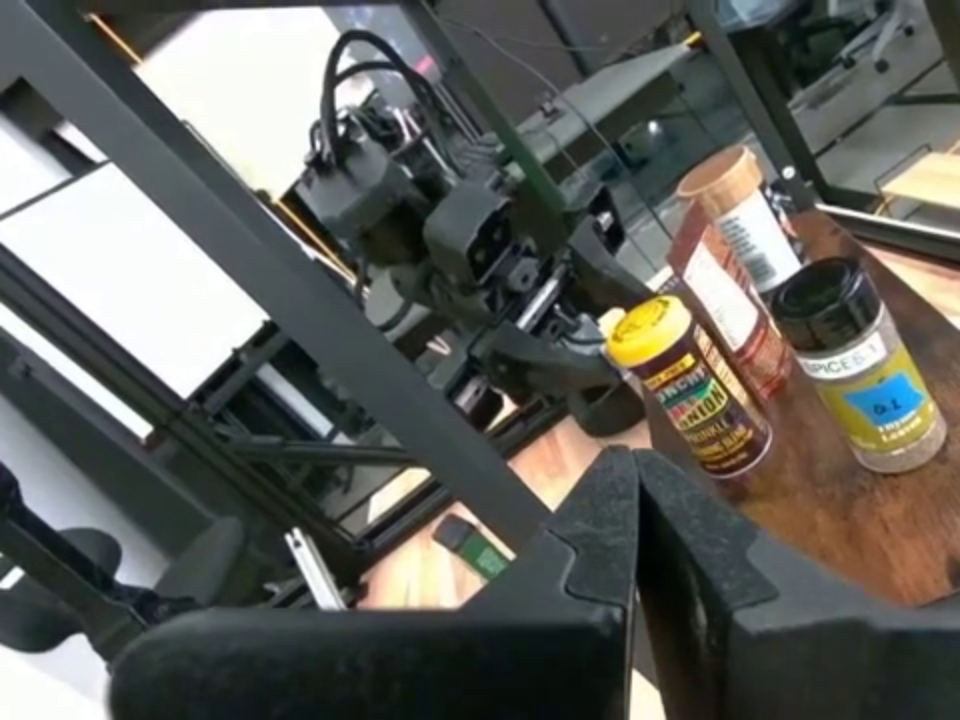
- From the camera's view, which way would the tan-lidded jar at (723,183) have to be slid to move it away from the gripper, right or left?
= right
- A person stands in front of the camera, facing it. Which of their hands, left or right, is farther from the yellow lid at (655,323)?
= right
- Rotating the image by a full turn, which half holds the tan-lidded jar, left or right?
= right
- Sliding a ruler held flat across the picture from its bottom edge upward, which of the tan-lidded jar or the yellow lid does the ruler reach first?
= the yellow lid
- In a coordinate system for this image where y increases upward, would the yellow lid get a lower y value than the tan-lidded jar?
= yes
